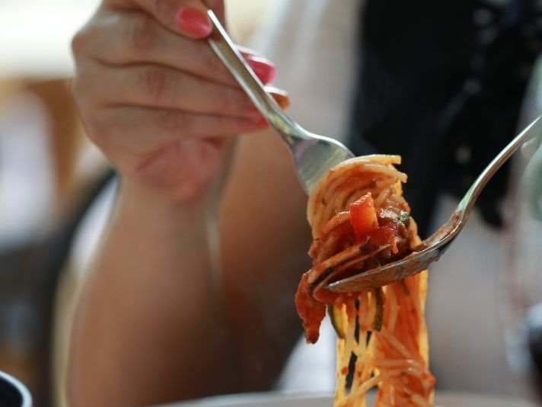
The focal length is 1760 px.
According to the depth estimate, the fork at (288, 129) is 871 mm from the camera.
